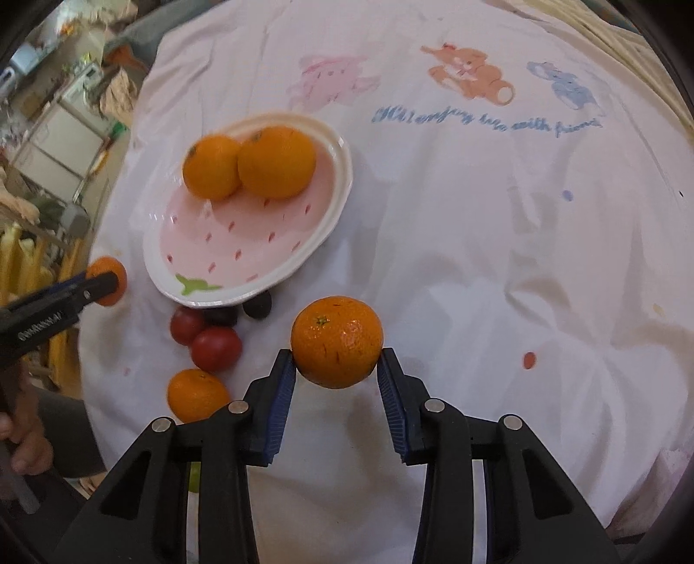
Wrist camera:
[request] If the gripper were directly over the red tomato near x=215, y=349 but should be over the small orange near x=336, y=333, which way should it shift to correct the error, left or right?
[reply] Right.
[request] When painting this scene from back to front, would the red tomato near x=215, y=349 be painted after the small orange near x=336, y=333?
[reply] No.
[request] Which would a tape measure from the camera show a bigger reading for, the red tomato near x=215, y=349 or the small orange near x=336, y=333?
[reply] The red tomato.
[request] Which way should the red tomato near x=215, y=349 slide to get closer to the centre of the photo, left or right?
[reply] Right.
